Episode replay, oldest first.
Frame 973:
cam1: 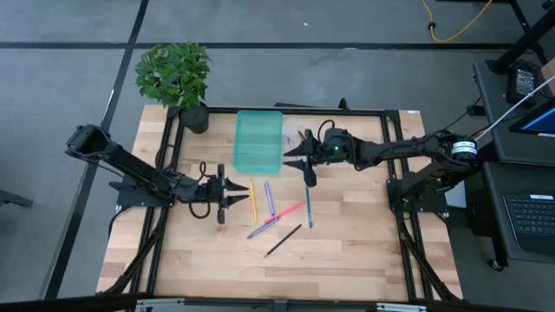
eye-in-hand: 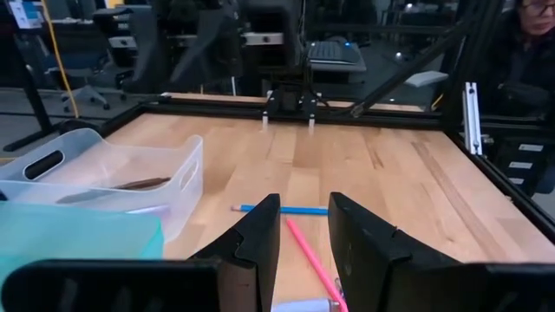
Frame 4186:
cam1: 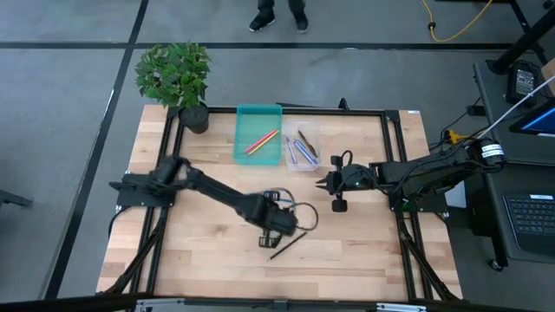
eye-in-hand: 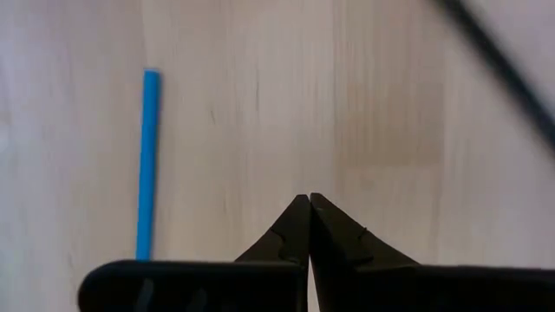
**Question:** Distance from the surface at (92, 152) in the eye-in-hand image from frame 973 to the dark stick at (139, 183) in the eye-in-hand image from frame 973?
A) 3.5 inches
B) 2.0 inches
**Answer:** A)

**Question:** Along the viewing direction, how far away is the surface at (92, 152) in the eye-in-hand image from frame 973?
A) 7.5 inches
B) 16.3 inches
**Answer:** B)

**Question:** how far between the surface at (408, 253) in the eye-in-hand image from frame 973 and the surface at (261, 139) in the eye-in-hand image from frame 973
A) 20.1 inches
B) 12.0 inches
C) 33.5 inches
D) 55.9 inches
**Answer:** A)

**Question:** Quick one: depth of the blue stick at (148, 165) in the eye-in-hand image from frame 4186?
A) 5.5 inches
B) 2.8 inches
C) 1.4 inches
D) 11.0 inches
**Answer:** A)

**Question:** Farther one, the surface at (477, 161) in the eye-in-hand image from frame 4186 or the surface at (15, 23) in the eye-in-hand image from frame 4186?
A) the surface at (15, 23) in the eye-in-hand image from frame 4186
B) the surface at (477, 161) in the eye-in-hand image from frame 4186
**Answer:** A)

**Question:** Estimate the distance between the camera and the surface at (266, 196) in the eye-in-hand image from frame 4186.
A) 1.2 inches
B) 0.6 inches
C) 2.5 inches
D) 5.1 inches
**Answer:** D)

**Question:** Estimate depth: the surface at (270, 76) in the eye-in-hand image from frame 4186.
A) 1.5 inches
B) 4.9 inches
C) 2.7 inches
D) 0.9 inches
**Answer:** B)

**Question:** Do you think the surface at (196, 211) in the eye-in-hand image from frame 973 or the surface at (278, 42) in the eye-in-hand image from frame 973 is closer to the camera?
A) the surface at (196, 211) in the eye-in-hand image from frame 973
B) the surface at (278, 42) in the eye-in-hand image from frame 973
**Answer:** B)

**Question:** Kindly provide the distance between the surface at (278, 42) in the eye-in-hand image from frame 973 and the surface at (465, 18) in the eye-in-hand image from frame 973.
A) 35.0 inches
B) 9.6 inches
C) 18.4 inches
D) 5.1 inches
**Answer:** C)

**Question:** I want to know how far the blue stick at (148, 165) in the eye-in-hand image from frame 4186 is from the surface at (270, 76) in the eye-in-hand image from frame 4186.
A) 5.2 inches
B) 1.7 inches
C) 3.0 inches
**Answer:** C)

